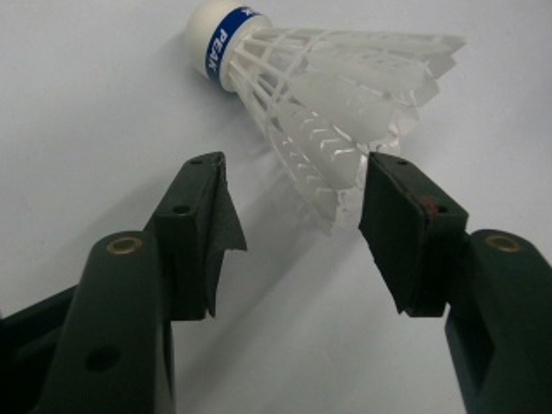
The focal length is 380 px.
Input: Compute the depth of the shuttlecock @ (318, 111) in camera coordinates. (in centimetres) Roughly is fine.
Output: 9 centimetres
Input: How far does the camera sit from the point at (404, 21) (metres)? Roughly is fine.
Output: 0.15 metres
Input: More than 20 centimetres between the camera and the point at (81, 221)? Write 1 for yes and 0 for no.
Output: 0
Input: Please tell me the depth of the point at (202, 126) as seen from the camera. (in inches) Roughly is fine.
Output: 5 inches
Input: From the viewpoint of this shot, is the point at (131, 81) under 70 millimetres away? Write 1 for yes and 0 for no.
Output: 0
